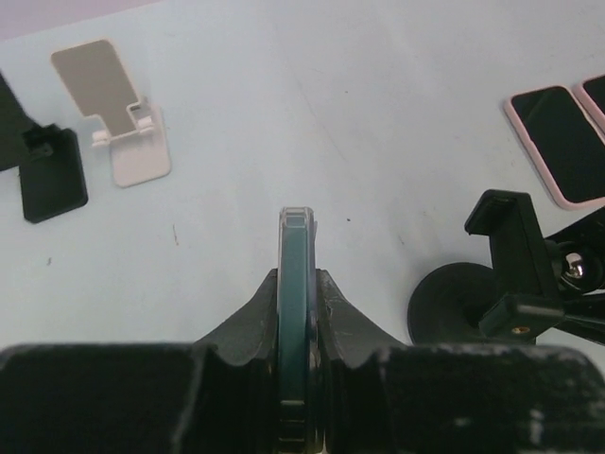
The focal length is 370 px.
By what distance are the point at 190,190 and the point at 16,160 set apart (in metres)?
0.171

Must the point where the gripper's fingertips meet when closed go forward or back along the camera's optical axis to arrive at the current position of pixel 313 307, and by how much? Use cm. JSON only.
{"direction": "back", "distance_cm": 4.7}

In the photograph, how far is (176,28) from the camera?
52.4 cm

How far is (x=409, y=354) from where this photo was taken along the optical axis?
3.4cm

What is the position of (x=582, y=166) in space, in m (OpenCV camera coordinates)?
(0.292, -0.067, 0.385)

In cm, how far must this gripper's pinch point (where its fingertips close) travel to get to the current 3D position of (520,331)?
10.7

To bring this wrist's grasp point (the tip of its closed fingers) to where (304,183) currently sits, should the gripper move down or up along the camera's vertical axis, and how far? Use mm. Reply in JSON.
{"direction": "up", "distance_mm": 70}

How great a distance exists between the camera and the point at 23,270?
389 mm

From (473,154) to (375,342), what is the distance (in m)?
0.388

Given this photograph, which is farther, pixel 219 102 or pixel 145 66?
pixel 145 66

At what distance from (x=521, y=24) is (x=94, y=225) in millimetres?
589

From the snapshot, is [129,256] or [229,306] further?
[129,256]

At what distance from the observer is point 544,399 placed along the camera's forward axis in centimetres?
3.1

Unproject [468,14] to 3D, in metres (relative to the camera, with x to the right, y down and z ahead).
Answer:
(0.221, -0.293, 0.497)

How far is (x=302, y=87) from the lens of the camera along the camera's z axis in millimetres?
465

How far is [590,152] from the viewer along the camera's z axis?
1.282ft

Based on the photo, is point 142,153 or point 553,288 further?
point 142,153

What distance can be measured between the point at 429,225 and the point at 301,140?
0.175 m

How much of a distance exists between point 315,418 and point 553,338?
0.330m

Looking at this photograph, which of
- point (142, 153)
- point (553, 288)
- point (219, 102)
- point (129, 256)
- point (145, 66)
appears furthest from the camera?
point (145, 66)

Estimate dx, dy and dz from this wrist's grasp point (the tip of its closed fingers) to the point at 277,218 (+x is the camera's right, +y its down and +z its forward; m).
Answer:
(-0.028, -0.030, 0.245)

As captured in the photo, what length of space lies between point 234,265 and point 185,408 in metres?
0.345

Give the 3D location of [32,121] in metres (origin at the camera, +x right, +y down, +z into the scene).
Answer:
(-0.279, -0.111, 0.373)

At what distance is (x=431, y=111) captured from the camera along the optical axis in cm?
43.7

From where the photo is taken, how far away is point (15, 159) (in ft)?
1.215

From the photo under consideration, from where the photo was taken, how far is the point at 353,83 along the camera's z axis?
1.518 ft

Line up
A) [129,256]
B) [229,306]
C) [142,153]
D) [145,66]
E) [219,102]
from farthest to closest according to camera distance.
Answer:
[145,66], [219,102], [142,153], [129,256], [229,306]
